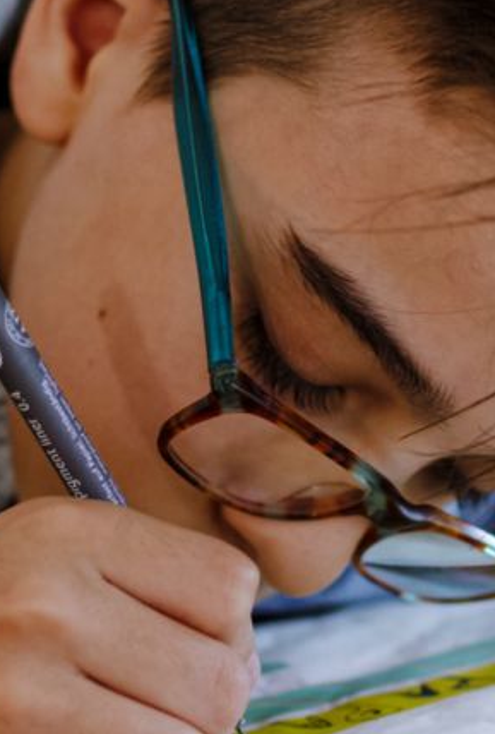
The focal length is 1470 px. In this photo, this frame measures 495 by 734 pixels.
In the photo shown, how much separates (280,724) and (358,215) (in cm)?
18

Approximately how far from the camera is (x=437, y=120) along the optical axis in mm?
498

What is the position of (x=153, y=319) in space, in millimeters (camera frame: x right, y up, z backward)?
(-36, 18, -570)

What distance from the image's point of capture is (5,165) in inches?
30.3

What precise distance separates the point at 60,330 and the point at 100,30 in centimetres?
16

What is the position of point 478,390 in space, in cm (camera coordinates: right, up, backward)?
(8, -1, -52)

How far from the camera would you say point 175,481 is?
1.93 feet

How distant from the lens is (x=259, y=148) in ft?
1.81

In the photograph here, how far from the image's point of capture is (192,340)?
559mm

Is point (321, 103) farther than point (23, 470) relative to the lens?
No

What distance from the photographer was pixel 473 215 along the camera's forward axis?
48 cm

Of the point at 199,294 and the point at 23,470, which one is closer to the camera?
the point at 199,294

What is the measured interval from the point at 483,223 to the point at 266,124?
0.36ft

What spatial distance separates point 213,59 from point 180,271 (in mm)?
97

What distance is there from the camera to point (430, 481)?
0.60m

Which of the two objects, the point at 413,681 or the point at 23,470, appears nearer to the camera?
the point at 413,681

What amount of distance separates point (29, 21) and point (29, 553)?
0.35 meters

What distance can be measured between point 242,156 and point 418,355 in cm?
11

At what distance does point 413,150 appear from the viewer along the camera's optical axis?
1.64ft

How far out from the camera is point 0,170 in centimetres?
77

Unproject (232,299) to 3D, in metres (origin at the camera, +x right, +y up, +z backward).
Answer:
(-0.01, 0.02, -0.55)
